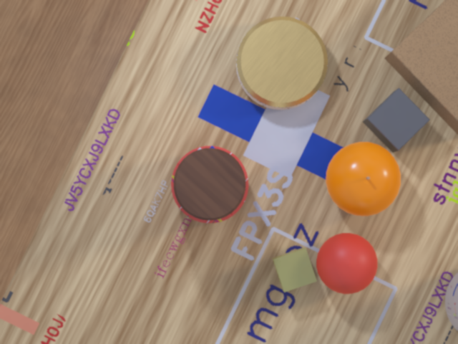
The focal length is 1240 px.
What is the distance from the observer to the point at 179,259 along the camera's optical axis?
1.18 metres

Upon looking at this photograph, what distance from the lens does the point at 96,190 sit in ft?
3.88

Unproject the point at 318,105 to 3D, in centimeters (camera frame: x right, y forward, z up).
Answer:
(8.6, 118.6, 6.3)

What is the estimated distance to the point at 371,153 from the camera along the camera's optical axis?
1.13 m

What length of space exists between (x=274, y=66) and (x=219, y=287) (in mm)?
216

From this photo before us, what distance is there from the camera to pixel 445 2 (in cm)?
113.7

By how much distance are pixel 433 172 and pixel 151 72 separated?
28.6 cm

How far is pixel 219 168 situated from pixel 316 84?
0.14 m

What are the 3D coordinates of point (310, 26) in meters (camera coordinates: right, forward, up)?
(0.076, 1.156, 0.136)

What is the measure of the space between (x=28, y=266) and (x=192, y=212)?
20.0cm

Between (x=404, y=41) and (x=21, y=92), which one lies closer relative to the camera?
(x=404, y=41)

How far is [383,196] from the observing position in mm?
1126

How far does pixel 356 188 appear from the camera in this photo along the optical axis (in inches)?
44.16

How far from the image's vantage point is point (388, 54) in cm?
115.8

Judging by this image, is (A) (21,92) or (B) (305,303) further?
(A) (21,92)

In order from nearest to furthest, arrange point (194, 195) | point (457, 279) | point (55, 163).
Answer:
point (194, 195) < point (457, 279) < point (55, 163)

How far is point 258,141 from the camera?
118.4 cm
